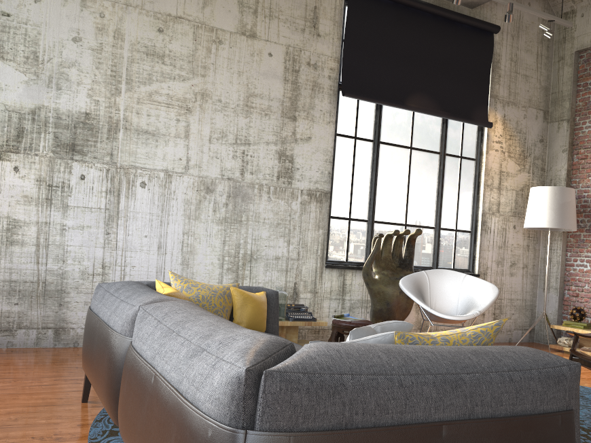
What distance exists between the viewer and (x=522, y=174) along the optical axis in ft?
29.2

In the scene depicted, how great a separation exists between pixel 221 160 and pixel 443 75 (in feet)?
11.3

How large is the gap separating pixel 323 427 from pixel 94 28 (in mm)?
5616

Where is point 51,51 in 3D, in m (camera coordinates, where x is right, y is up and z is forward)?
(-2.37, 1.65, 5.96)

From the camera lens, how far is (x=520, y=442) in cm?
183

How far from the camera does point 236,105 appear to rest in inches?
269

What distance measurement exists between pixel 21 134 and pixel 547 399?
5.39 m

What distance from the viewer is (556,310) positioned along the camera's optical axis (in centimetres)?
872

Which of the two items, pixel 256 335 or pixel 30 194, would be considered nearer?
pixel 256 335

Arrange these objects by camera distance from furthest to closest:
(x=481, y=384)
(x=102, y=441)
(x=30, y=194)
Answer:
(x=30, y=194), (x=102, y=441), (x=481, y=384)

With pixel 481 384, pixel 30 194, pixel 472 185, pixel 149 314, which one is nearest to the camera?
pixel 481 384

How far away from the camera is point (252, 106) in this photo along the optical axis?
693 centimetres

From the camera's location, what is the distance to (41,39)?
19.4 feet

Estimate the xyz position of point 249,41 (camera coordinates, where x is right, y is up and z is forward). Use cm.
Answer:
(-52, 205, 692)

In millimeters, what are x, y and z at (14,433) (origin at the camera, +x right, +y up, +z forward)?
(-1557, -1173, 3330)

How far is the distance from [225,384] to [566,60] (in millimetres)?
8987

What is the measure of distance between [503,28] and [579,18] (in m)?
1.18

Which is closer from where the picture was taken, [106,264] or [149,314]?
[149,314]

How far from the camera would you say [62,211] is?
599cm

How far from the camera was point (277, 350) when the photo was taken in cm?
177

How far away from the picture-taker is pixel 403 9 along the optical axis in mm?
7886

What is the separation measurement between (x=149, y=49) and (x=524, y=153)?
18.4 feet

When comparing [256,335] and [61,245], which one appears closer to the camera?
[256,335]
